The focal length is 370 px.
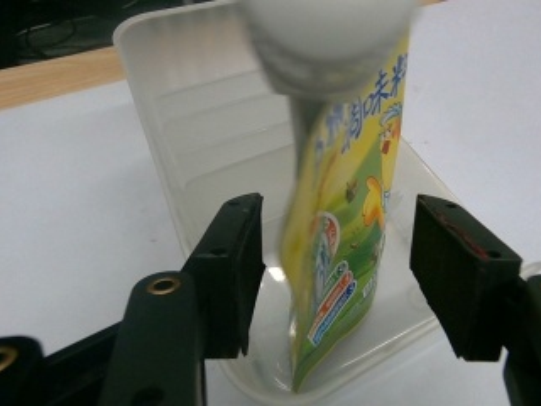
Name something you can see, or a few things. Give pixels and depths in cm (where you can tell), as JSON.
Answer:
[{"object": "clear plastic tray", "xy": [190, 109]}, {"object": "upright yellow-green spouted drink pouch", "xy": [350, 220], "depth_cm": 15.3}]

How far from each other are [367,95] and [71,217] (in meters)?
0.214

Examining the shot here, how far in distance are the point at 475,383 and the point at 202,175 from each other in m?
0.194

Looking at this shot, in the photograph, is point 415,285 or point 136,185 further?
point 136,185

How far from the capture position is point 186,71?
0.845 feet

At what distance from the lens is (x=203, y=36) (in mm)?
247

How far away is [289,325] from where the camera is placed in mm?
207

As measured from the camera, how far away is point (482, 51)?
1.190ft

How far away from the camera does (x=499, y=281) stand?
68 millimetres

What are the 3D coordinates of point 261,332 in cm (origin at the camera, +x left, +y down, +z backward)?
(0.5, 7.3, -20.8)

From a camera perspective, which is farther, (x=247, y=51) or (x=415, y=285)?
(x=247, y=51)

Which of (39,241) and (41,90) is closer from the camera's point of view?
(39,241)

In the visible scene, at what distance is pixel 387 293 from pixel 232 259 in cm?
16.8

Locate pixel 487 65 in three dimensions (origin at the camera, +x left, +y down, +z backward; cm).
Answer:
(-21.9, -13.9, -35.0)

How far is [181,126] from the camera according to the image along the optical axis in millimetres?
233

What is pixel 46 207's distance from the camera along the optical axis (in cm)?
26.2

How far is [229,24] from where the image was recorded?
0.247 meters

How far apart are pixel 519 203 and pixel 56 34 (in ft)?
5.770
